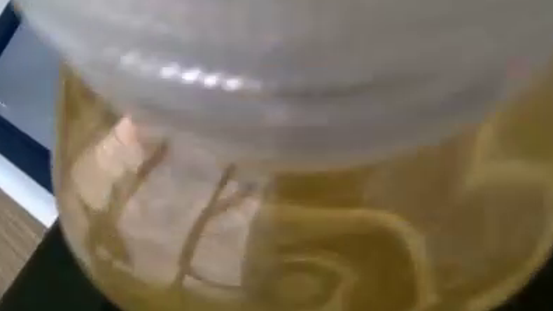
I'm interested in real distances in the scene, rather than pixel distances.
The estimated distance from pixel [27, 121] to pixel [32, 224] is 7 centimeters.
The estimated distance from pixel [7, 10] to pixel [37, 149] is 7 centimeters.
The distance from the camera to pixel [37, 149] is 16 centimeters.
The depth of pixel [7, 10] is 19 centimeters.
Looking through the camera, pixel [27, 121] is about 17 centimeters away.
